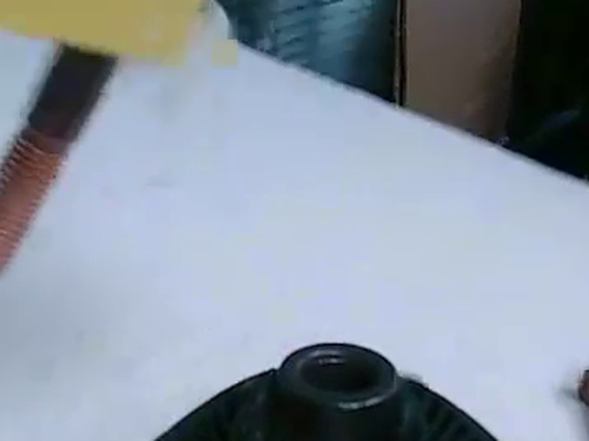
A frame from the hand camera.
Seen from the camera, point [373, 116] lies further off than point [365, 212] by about 13.0 centimeters.
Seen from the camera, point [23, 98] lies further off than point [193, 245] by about 13.9 centimeters.
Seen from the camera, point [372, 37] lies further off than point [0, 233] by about 110.2 centimeters.
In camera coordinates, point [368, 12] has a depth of 121.6 centimeters.
